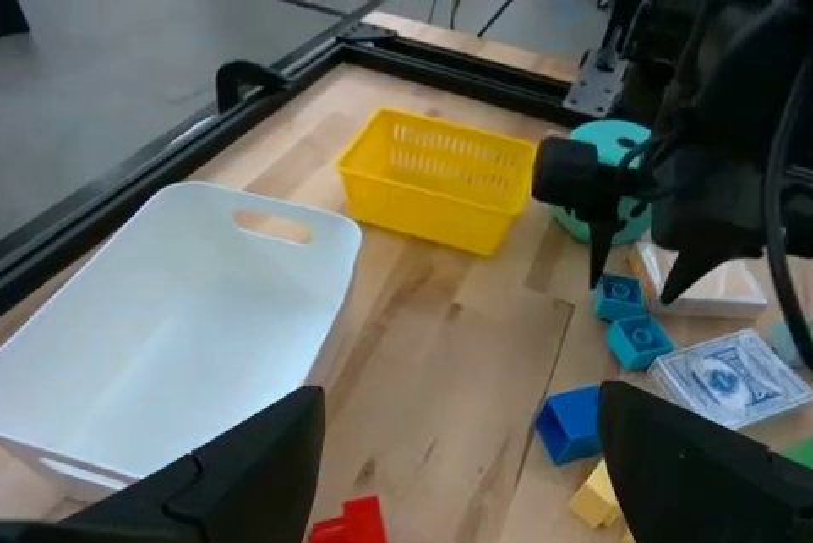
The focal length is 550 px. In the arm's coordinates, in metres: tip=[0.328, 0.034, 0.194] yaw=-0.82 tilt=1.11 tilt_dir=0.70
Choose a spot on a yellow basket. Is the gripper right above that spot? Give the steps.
Yellow basket: pixel (438, 175)
Going straight down, the gripper lands: below the picture
Offset right in the picture ~ 0.032 m
Offset up in the picture ~ 0.392 m
Picture right, in the arm's axes = (cos(yaw), sin(yaw)) = (cos(-0.82), sin(-0.82)) = (0.682, -0.731)
Picture up, in the arm's axes = (-sin(yaw), cos(yaw)) = (0.731, 0.682)
Move = offset right * picture right + offset up * picture up = 0.032 * (0.682, -0.731) + 0.392 * (0.731, 0.682) = (0.308, 0.244) m
New position = tip + move = (0.328, 0.034) + (0.308, 0.244) = (0.636, 0.278) m
Distance to move = sqrt(0.308**2 + 0.244**2) = 0.393 m
Lined up (within 0.02 m)? 0.393 >= 0.02, so no
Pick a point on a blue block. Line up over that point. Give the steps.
Blue block: pixel (572, 422)
Going straight down, the gripper lands: below the picture
Offset right in the picture ~ 0.100 m
Offset up in the picture ~ 0.112 m
Picture right, in the arm's axes = (cos(yaw), sin(yaw)) = (cos(-0.82), sin(-0.82)) = (0.682, -0.731)
Picture up, in the arm's axes = (-sin(yaw), cos(yaw)) = (0.731, 0.682)
Move = offset right * picture right + offset up * picture up = 0.100 * (0.682, -0.731) + 0.112 * (0.731, 0.682) = (0.150, 0.003) m
New position = tip + move = (0.328, 0.034) + (0.150, 0.003) = (0.478, 0.037) m
Distance to move = sqrt(0.150**2 + 0.003**2) = 0.150 m
Lined up before the move (within 0.02 m)? 0.150 >= 0.02, so no
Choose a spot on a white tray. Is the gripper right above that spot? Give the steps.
White tray: pixel (171, 339)
Going straight down, the gripper lands: below the picture
Offset right in the picture ~ -0.156 m
Offset up in the picture ~ 0.179 m
Picture right, in the arm's axes = (cos(yaw), sin(yaw)) = (cos(-0.82), sin(-0.82)) = (0.682, -0.731)
Picture up, in the arm's axes = (-sin(yaw), cos(yaw)) = (0.731, 0.682)
Move = offset right * picture right + offset up * picture up = -0.156 * (0.682, -0.731) + 0.179 * (0.731, 0.682) = (0.024, 0.236) m
New position = tip + move = (0.328, 0.034) + (0.024, 0.236) = (0.352, 0.270) m
Distance to move = sqrt(0.024**2 + 0.236**2) = 0.237 m
Lined up (within 0.02 m)? 0.237 >= 0.02, so no
